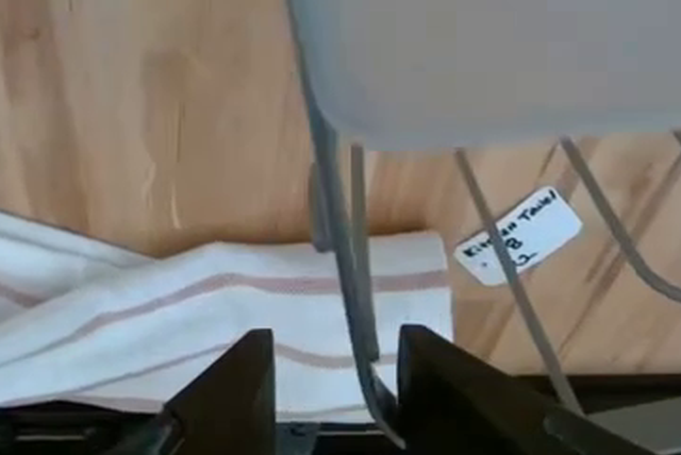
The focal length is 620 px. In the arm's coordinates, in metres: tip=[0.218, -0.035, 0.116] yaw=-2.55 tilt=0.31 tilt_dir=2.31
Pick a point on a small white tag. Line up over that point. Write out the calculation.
Small white tag: pixel (512, 235)
Going straight down, the gripper lands at: (291, 70)
Offset right in the image ≈ 0.102 m
Offset up in the image ≈ -0.082 m
Image right, in the arm's axes = (cos(yaw), sin(yaw)) = (cos(-2.55), sin(-2.55)) = (-0.830, -0.558)
Image up, in the arm's axes = (-sin(yaw), cos(yaw)) = (0.558, -0.830)
Move = offset right · image right + offset up · image up = 0.102 · (-0.830, -0.558) + (-0.082) · (0.558, -0.830) = (-0.130, 0.011) m
Goal = tip + move = (0.218, -0.035) + (-0.130, 0.011) = (0.088, -0.024) m
Distance to move = √((-0.130)² + 0.011²) = 0.130 m
Lined up to begin with (within 0.02 m)? 0.130 ≥ 0.02, so no
